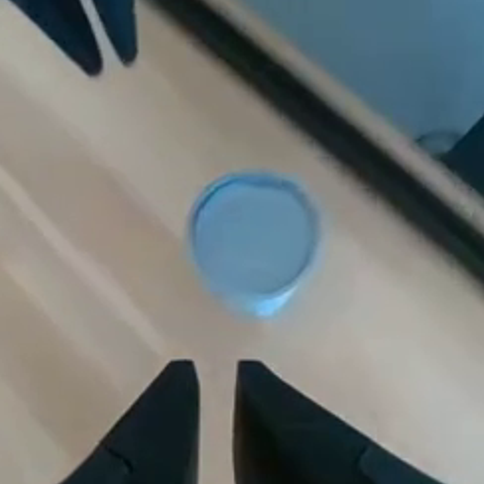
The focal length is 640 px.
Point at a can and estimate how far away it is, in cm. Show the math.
Position in the image: (254, 242)
Endpoints: (214, 293), (289, 181)
Apparent span = sqrt((289 - 214)**2 + (293 - 181)**2) = 135 px
True span ~ 6.6 cm
Distance = focal length * true span / apparent span = 640 * 6.6 / 135 = 31.3 cm
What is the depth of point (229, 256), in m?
0.316
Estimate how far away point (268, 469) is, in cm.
8.6
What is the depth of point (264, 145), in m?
0.403
